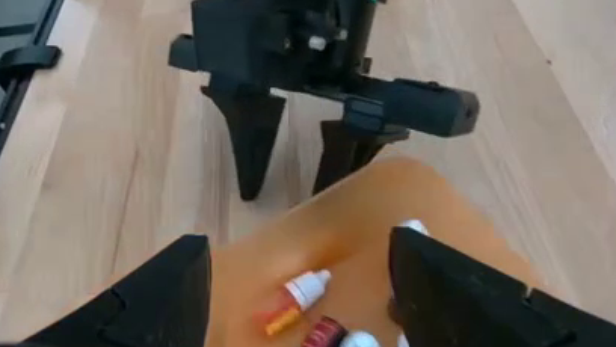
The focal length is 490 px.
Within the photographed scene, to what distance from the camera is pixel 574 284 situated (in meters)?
0.271

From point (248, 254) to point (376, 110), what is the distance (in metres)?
0.103

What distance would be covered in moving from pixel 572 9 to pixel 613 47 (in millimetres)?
49

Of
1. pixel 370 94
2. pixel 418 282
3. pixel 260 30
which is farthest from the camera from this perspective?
pixel 370 94

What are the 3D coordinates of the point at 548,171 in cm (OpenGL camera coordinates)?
(14.6, 0.2, -31.5)

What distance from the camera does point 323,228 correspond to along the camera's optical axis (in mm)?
264

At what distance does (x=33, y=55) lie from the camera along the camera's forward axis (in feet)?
1.344

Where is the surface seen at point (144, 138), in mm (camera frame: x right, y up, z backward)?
(-122, 26, -351)

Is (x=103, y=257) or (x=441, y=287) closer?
(x=441, y=287)

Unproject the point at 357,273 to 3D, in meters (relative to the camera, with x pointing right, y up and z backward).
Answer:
(0.026, -0.054, -0.271)

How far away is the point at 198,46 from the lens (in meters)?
0.225

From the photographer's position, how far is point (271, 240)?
264mm

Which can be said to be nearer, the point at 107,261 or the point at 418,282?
the point at 418,282

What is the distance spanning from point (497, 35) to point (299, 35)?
233 mm

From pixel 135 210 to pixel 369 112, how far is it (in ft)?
0.559

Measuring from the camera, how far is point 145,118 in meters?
0.363

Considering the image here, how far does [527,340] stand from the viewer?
0.065m

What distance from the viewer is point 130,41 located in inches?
16.66

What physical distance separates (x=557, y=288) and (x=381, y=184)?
0.355ft

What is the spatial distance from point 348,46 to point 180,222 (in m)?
0.152

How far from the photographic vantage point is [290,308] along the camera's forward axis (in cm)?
25.7

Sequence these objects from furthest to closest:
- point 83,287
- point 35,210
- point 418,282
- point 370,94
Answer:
point 35,210 → point 83,287 → point 370,94 → point 418,282

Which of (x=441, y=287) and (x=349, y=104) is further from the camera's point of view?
(x=349, y=104)
